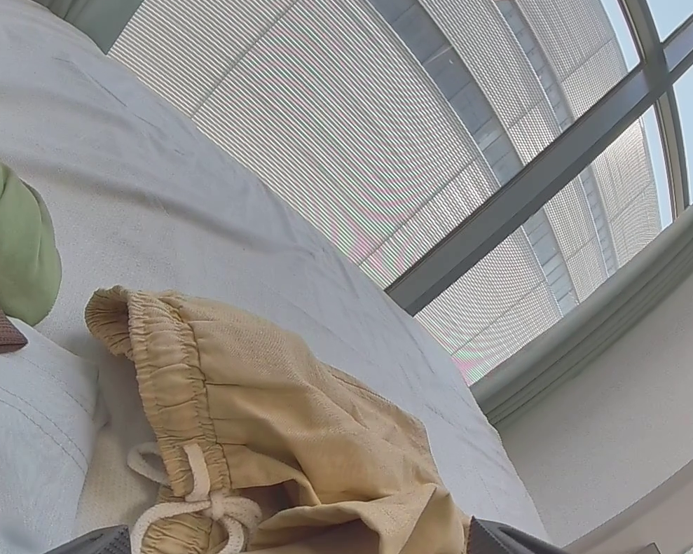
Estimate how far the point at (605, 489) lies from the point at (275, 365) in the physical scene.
Just about 195.0cm.

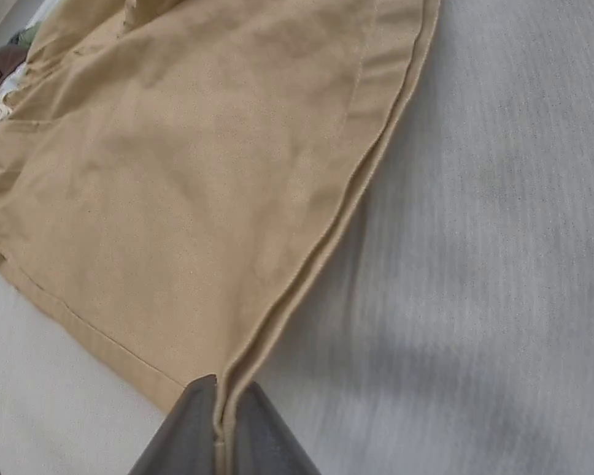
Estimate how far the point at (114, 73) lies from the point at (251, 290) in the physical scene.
Just about 21.0cm.

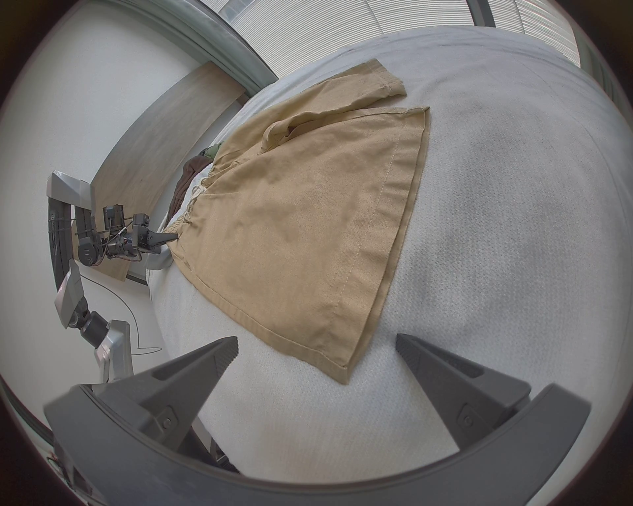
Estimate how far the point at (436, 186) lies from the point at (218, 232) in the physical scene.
Just about 28.2cm.

